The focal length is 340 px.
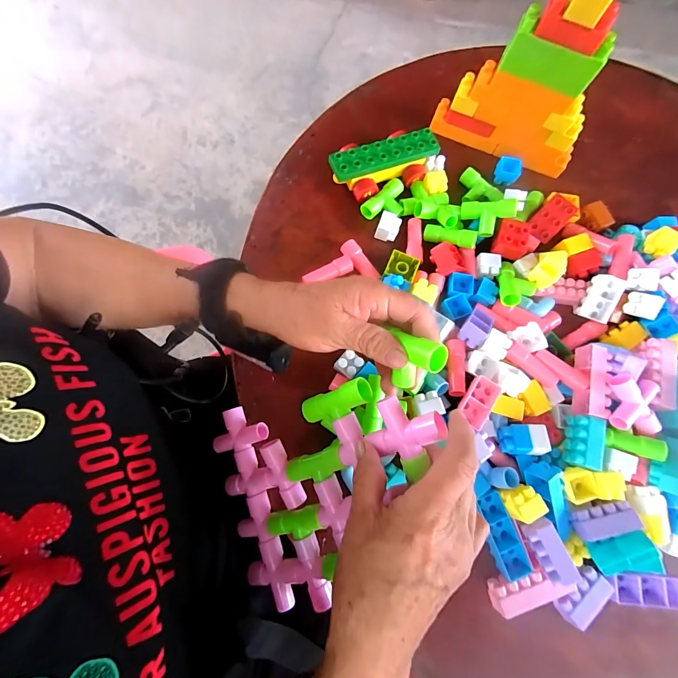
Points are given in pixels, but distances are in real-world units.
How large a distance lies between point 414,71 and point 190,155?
2.592ft

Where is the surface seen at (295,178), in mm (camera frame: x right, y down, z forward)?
(-53, -193, 410)

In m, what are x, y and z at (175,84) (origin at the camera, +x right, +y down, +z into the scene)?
(-0.515, -0.803, 1.075)

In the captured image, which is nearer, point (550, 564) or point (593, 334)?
point (550, 564)

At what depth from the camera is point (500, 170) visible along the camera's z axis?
0.420 metres

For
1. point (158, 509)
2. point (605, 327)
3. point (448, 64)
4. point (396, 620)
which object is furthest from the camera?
point (448, 64)

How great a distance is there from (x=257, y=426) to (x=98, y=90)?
1.297 meters

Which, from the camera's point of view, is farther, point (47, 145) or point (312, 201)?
point (47, 145)

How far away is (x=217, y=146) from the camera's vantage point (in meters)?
1.028

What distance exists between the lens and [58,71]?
1.033 m

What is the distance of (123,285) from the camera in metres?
0.258

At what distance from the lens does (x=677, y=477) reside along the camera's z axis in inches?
11.43

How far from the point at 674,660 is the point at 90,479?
0.501 meters

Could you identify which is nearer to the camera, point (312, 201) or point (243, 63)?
point (312, 201)

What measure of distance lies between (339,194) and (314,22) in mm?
1155

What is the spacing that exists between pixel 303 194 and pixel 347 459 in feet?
1.002

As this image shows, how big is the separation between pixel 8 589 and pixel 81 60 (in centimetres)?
149.8

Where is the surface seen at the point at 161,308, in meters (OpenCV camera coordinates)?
(-0.138, -0.023, 0.265)

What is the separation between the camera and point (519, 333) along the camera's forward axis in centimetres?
34.3

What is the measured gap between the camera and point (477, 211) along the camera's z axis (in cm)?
37.8

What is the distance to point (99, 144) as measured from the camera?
1019mm

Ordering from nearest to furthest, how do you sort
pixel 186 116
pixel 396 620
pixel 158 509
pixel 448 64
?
1. pixel 396 620
2. pixel 158 509
3. pixel 448 64
4. pixel 186 116

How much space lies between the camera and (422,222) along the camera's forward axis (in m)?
0.395
